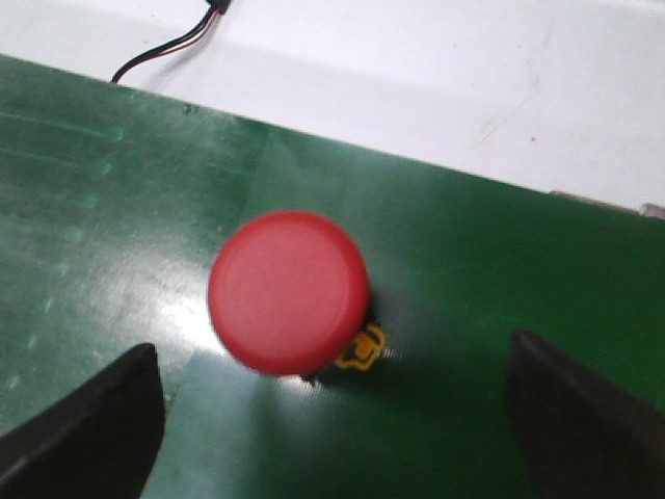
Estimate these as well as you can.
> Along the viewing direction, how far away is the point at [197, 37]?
30.5 centimeters.
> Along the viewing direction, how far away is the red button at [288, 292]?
11.0 centimeters.
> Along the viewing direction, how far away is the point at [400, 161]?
20.1 centimeters.
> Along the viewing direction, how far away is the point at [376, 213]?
19.7 centimeters.
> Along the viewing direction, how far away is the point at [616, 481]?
7.5 centimeters.
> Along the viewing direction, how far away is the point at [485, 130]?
27.9 centimeters.
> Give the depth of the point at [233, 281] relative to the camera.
11.3 centimeters.
